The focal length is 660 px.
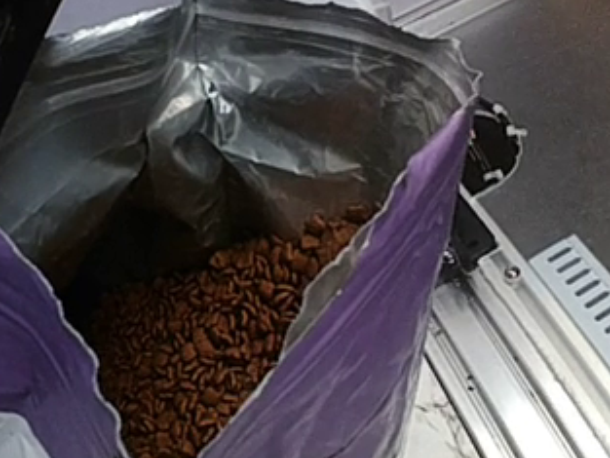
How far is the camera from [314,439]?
12.0 centimetres

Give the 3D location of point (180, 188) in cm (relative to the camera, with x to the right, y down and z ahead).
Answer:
(-4.6, -1.5, 23.7)

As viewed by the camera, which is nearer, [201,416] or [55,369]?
[55,369]

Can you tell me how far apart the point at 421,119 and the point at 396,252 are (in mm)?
82

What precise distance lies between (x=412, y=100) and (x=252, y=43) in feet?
0.179

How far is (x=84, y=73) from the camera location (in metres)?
0.180

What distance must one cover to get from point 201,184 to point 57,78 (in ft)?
0.256

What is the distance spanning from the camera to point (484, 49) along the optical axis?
22.81 inches

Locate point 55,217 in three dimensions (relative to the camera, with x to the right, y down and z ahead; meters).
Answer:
(-0.079, -0.003, 0.200)

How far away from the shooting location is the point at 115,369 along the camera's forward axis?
28.4cm

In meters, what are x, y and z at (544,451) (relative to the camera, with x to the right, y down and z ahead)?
(0.135, 0.125, 0.340)

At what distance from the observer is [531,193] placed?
1.502 ft

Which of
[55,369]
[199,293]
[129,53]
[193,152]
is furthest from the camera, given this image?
[199,293]

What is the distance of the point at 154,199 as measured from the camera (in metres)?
0.237

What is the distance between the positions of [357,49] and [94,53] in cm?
7.8

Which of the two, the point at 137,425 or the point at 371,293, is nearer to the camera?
the point at 371,293

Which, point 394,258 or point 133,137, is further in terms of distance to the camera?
point 133,137

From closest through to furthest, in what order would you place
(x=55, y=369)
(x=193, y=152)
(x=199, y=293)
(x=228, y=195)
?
(x=55, y=369) → (x=193, y=152) → (x=228, y=195) → (x=199, y=293)

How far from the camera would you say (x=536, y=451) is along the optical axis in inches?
13.43

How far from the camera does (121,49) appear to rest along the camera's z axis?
0.186 metres

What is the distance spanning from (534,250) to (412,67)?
279 mm

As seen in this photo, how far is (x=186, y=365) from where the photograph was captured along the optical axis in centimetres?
27.0

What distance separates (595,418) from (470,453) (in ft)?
0.240
